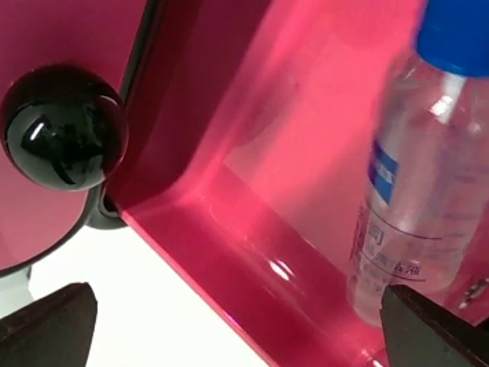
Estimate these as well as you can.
The forward offset of the black knob at pixel (x=63, y=124) from the gripper's fingertips along the gripper's pointing direction is 1.6 cm.
Measured against the claw, the black knob at pixel (x=63, y=124) lies left.
